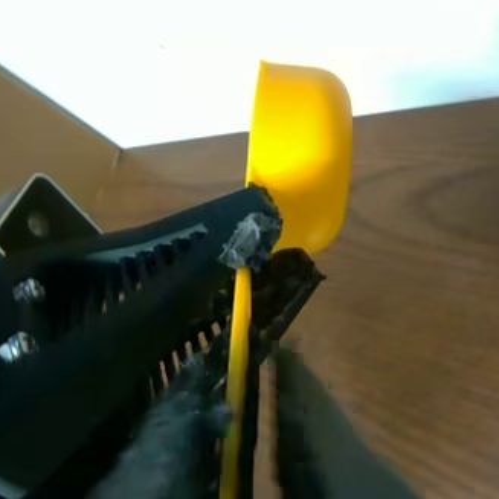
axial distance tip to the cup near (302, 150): 5.9 cm
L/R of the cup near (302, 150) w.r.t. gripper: Right
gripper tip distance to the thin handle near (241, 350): 1.3 cm
